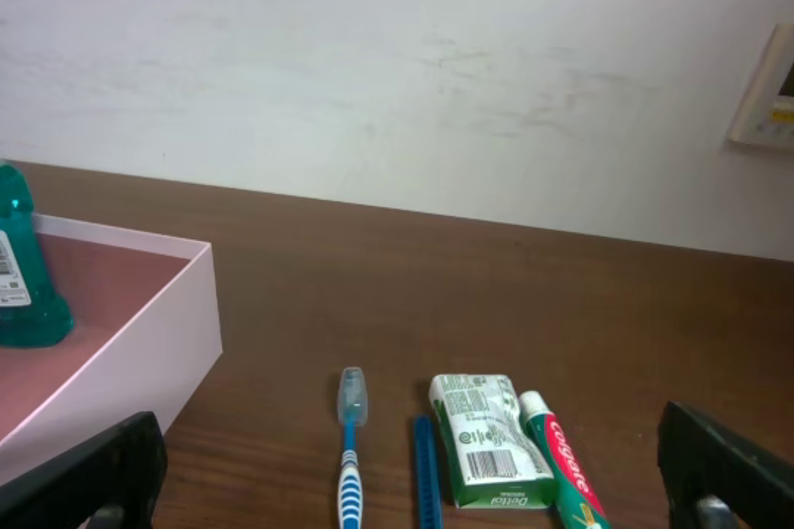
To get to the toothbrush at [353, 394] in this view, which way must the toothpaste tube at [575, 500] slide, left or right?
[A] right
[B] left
[B] left
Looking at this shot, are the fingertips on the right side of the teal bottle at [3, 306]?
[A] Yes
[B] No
[A] Yes
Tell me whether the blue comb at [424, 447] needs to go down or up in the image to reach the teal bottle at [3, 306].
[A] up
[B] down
[A] up
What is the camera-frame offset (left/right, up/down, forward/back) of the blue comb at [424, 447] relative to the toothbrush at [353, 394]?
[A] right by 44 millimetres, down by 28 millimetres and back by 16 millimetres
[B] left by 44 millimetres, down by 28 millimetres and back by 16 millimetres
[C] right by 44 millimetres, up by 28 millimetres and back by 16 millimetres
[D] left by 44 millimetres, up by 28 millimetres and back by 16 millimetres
[A] right by 44 millimetres, down by 28 millimetres and back by 16 millimetres
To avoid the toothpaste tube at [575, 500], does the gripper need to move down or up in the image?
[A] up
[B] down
[A] up
